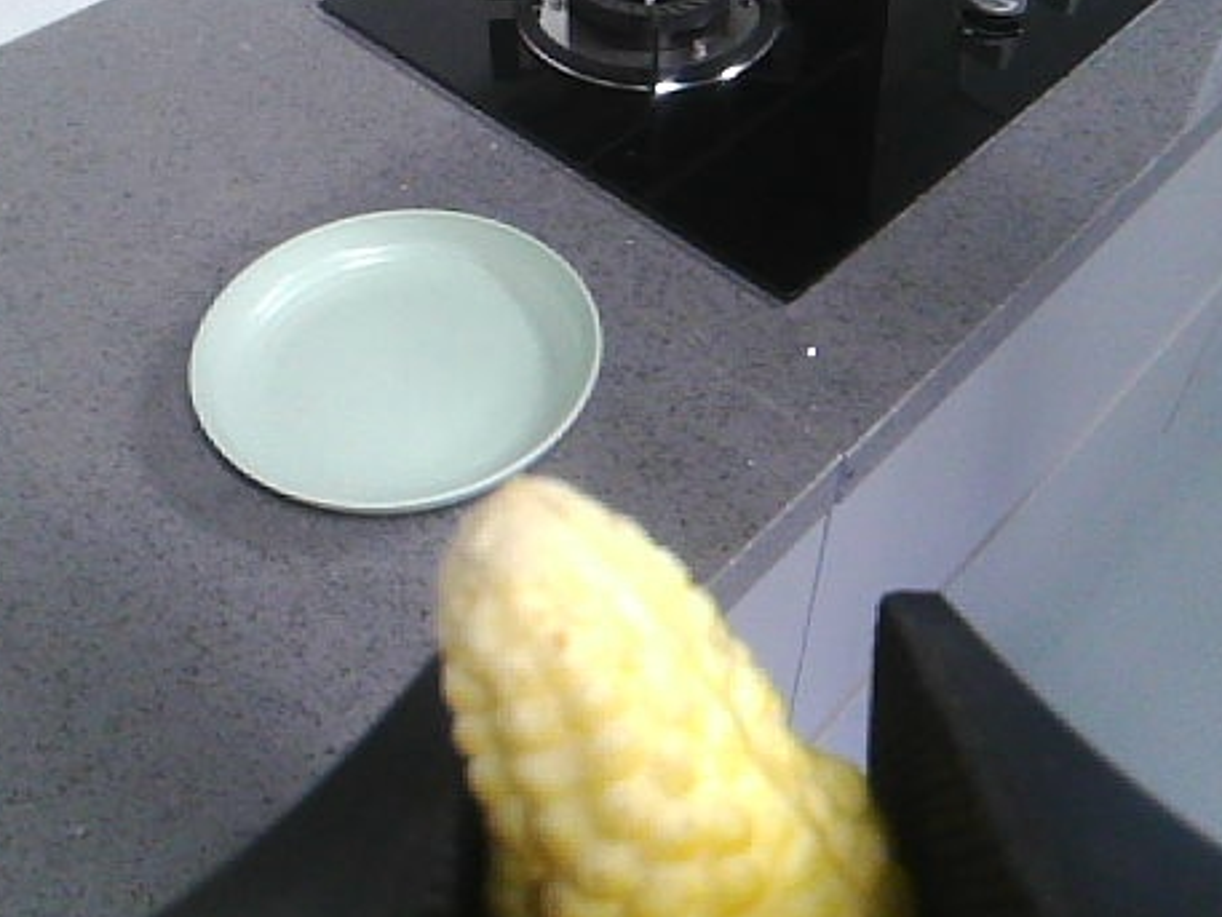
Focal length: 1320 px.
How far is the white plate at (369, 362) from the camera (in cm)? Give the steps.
Actual span: about 19.5 cm
Opposite edges: (191, 362), (597, 362)
Apparent span = 597 - 191 = 406 px
Distance from the camera = focal length * actual span / apparent span = 1320 * 19.5 / 406 = 63.4 cm
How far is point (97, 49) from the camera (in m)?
0.85
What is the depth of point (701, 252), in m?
0.74
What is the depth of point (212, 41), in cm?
86.0
